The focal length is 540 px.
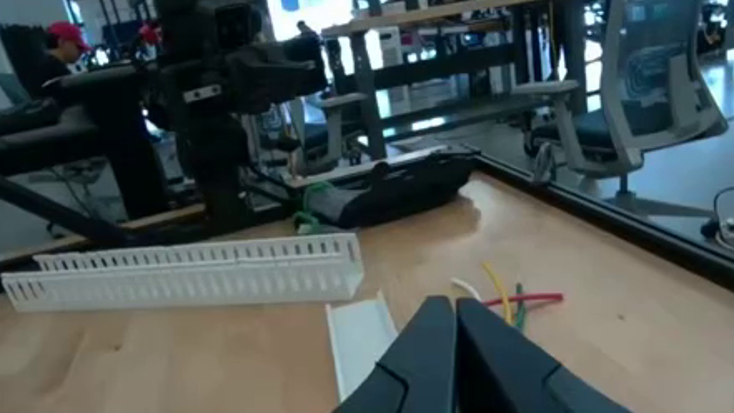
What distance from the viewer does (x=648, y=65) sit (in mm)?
2162

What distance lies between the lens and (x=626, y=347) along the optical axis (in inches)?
14.28

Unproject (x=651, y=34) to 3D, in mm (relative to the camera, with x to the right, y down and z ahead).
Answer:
(1080, -653, 2026)

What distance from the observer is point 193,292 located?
1.774 ft

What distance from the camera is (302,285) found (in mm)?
509

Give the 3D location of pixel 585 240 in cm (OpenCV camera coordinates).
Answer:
(21.5, 3.4, 52.4)

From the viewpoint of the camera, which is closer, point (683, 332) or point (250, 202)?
point (683, 332)

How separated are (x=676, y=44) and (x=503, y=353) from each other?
2.38 meters

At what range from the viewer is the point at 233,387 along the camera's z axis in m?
0.40

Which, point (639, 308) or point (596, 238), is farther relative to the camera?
point (596, 238)

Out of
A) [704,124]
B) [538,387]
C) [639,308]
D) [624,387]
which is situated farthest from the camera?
[704,124]

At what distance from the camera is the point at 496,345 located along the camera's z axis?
0.08 metres

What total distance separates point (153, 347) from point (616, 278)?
0.40 meters

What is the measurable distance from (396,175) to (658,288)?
13.30 inches

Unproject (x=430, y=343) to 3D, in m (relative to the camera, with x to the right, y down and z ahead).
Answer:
(0.010, 0.021, 0.081)

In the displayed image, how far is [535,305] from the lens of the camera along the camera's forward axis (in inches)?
16.97

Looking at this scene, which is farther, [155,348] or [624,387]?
[155,348]

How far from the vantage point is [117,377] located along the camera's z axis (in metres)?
0.44

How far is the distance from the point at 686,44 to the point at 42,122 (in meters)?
2.16

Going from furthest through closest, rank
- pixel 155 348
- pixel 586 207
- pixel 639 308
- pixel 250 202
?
pixel 250 202
pixel 586 207
pixel 155 348
pixel 639 308

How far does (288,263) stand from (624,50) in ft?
6.45

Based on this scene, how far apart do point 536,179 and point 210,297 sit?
40.4 centimetres

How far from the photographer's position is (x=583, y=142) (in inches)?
96.63
